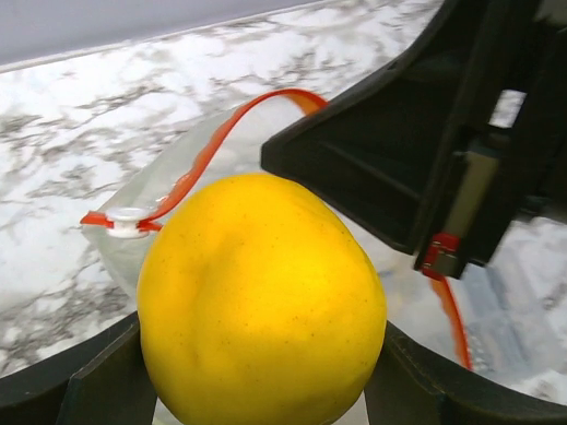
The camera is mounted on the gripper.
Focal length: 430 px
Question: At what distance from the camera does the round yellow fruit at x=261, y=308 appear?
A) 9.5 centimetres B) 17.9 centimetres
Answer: A

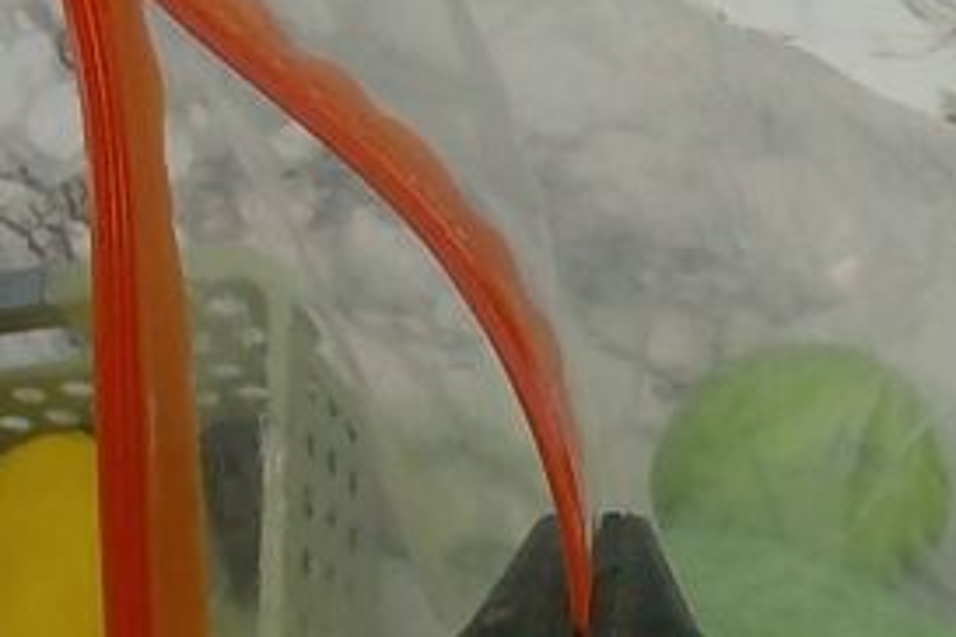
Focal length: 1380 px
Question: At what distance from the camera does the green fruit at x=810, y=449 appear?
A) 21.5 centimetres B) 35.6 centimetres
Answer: B

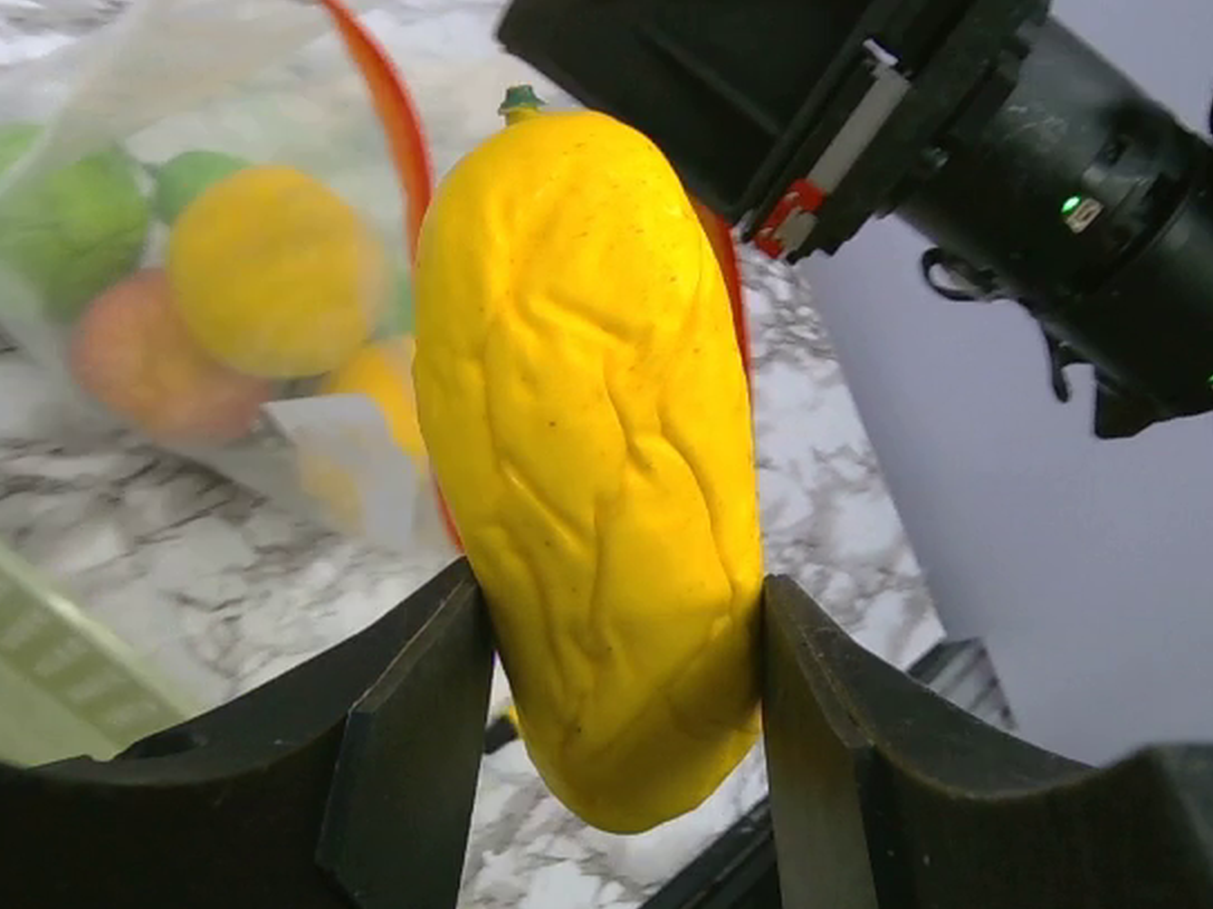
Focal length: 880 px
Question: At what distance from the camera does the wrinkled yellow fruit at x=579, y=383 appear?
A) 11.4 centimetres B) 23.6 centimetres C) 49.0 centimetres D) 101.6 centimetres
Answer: A

